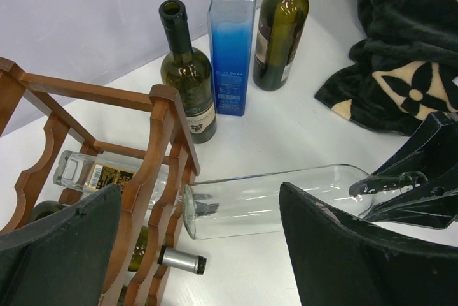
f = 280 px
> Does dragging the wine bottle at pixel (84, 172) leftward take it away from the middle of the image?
yes
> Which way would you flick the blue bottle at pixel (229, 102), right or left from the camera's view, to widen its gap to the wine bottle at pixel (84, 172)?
right
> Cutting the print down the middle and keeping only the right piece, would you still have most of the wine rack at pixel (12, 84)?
no
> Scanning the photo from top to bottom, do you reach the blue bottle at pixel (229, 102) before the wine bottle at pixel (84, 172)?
yes
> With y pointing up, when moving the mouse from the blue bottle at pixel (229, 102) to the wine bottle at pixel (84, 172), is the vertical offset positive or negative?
negative
